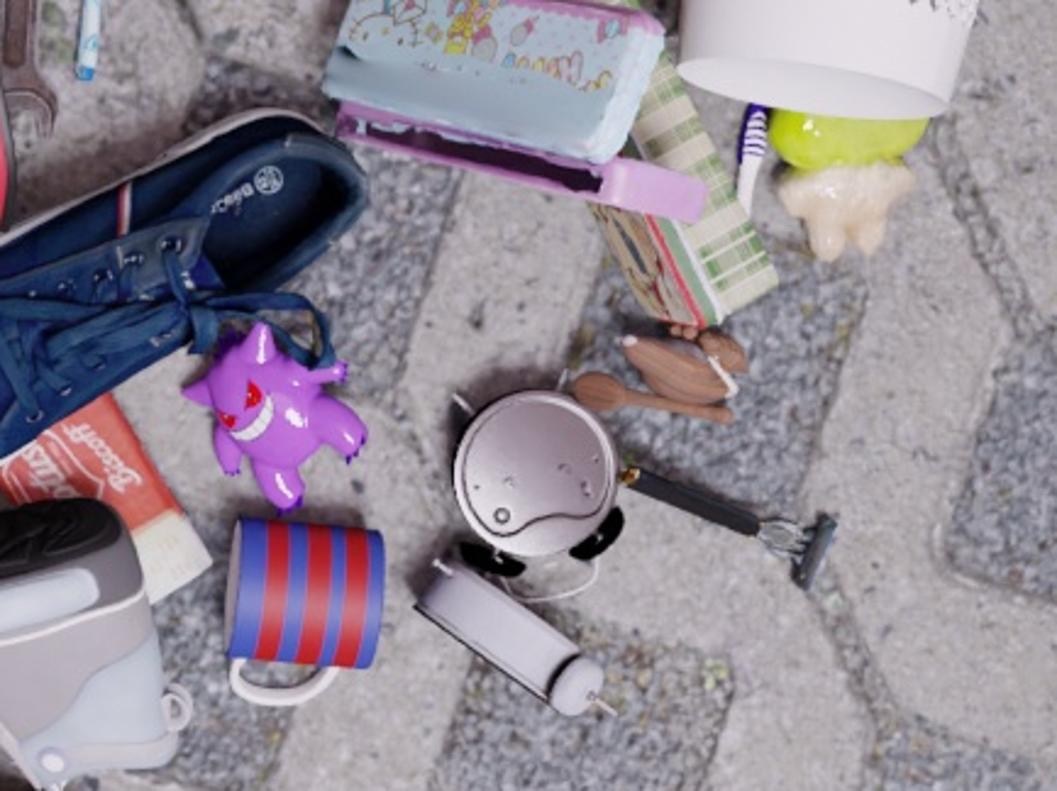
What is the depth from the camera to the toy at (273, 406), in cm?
118.3
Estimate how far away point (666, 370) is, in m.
1.17
